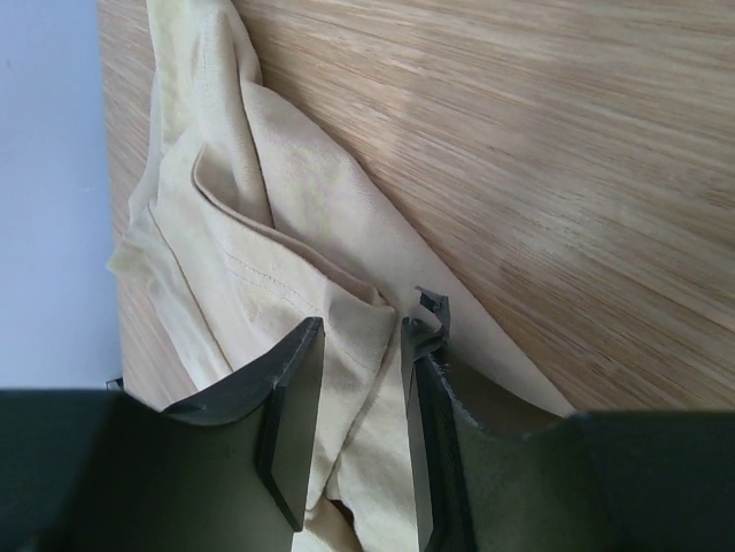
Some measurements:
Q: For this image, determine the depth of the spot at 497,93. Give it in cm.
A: 10.8 centimetres
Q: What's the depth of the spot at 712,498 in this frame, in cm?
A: 3.0 centimetres
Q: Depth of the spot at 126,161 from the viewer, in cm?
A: 34.4 centimetres
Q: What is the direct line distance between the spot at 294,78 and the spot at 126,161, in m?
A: 0.240 metres
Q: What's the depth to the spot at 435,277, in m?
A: 0.132 metres
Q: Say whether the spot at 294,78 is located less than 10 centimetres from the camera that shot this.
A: nope
